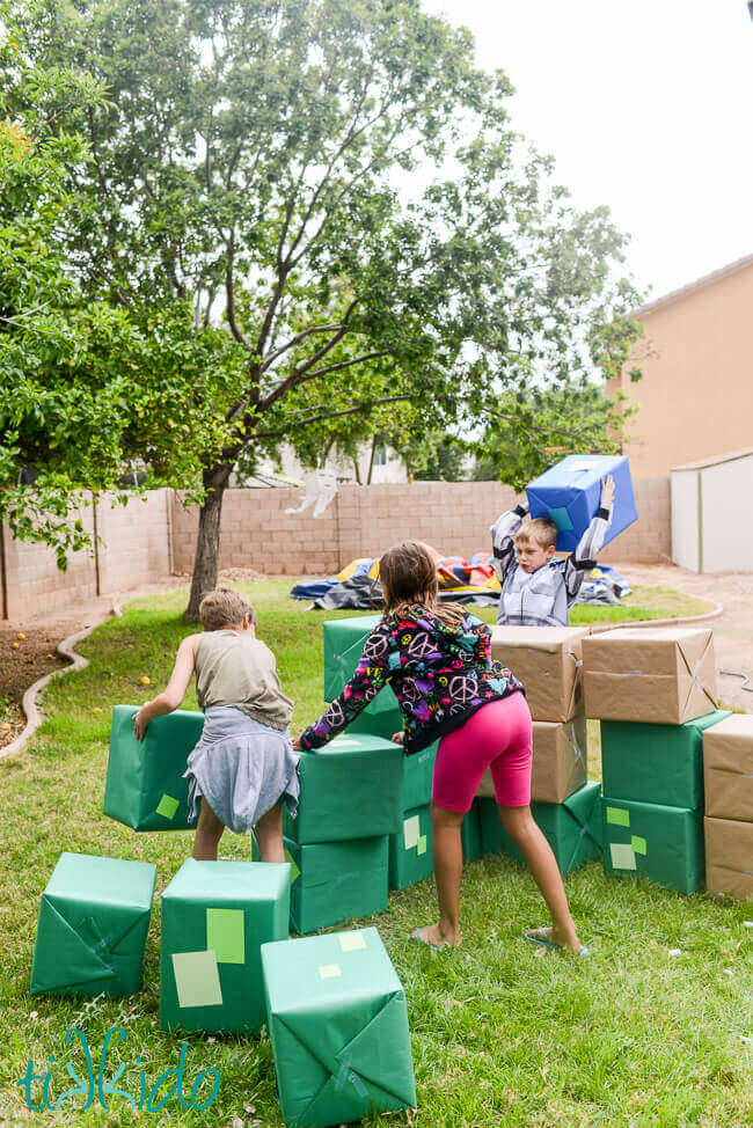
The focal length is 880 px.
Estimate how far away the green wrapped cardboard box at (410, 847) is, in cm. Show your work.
Edges: (411, 810), (410, 887)
True size ≈ 33.5 cm
Apparent size = √((411 − 410)² + (887 − 810)²) = 77 px
Depth = focal length × true size / apparent size = 880 × 33.5 / 77 = 382.9 cm
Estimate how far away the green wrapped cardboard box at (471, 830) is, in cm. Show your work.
Edges: (475, 798), (477, 860)
True size ≈ 28.2 cm
Apparent size = √((477 − 475)² + (860 − 798)²) = 62 px
Depth = focal length × true size / apparent size = 880 × 28.2 / 62 = 400.3 cm
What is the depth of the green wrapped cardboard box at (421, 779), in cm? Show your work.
Edges: (435, 745), (404, 812)
True size ≈ 31.5 cm
Apparent size = √((435 − 404)² + (812 − 745)²) = 74 px
Depth = focal length × true size / apparent size = 880 × 31.5 / 74 = 374.6 cm
